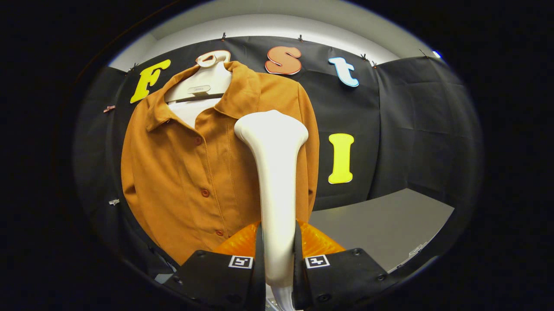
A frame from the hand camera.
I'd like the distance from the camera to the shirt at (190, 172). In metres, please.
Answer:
I'd estimate 0.196 metres.
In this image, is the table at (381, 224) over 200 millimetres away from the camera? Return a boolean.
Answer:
true
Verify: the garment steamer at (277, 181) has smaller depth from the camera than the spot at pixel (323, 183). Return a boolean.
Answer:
true
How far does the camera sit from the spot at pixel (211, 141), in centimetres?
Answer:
Approximately 19.9 centimetres.
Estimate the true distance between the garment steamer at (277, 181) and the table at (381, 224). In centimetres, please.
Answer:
Approximately 35.1 centimetres.
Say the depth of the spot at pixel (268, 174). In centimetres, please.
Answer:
I'd estimate 12.4 centimetres.
